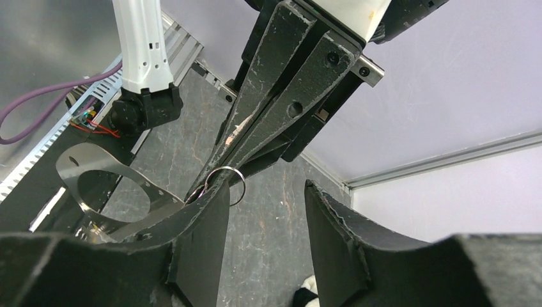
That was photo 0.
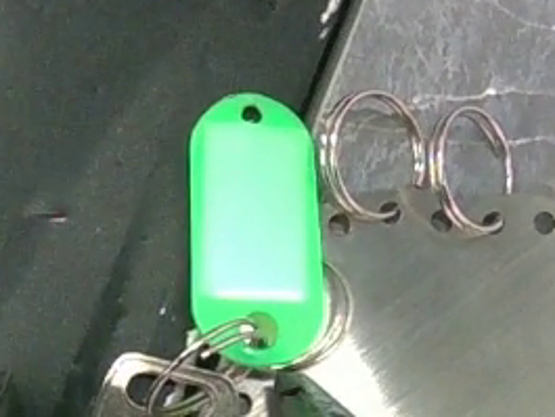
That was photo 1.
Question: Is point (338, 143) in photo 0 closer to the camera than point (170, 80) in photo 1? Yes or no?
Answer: No.

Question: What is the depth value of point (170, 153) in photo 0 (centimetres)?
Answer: 57.7 centimeters.

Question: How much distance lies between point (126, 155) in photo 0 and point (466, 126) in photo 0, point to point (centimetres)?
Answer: 83.2 centimeters.

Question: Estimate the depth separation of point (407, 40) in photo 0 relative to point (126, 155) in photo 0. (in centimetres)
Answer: 8.5 centimeters.

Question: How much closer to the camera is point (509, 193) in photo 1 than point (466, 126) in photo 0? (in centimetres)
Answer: 56.2 centimeters.

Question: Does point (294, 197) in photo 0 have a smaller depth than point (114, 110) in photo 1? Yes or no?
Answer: No.

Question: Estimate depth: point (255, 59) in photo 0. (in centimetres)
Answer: 15.3 centimeters.

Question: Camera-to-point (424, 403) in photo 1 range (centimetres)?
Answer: 16.6 centimeters.

